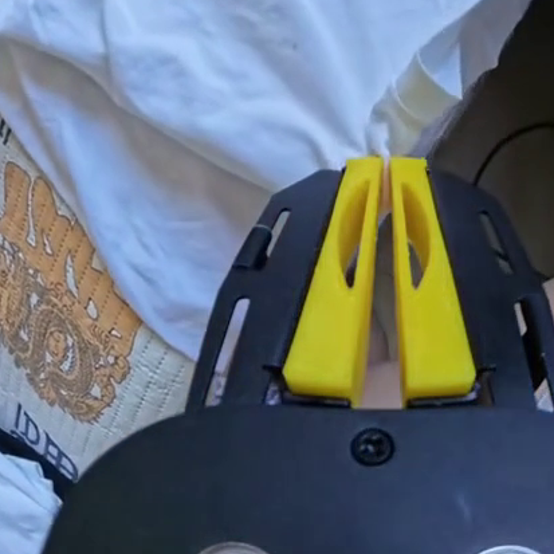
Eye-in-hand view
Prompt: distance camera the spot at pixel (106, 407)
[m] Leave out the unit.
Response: 0.284

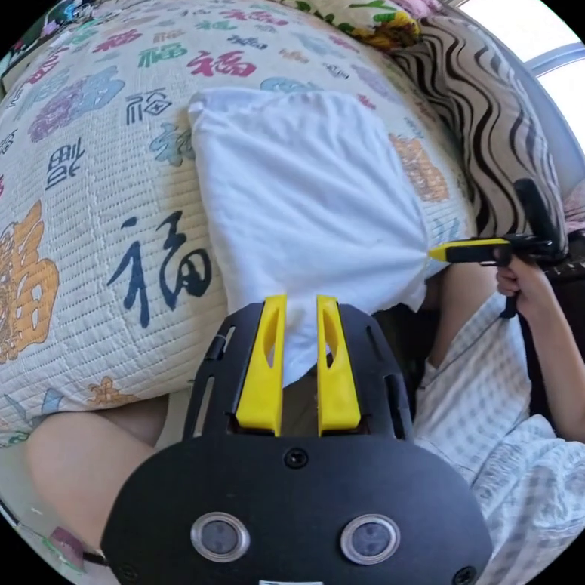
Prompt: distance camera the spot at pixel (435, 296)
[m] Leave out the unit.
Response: 0.399

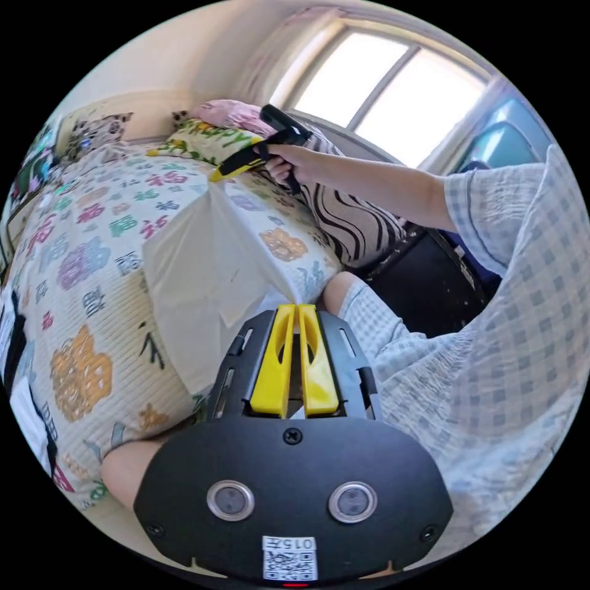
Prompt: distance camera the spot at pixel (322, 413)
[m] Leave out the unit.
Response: 0.060

